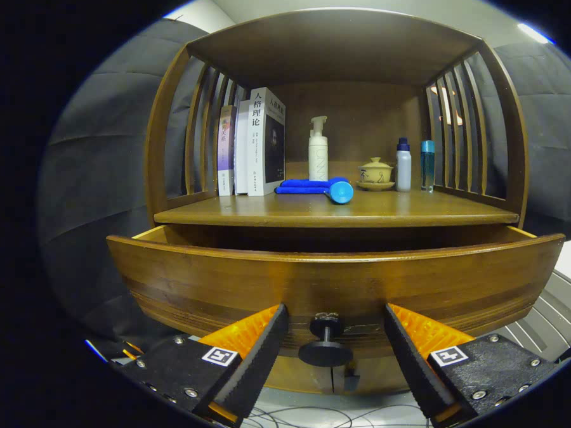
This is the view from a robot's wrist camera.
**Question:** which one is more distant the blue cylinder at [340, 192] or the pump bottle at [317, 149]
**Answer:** pump bottle

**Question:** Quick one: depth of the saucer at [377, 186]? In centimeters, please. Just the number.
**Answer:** 40.4

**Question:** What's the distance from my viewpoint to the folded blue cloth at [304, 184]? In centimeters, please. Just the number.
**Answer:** 41.7

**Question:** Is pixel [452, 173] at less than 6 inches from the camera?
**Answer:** No

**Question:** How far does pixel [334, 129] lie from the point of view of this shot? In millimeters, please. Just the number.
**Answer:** 510

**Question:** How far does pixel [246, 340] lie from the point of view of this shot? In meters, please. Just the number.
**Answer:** 0.095

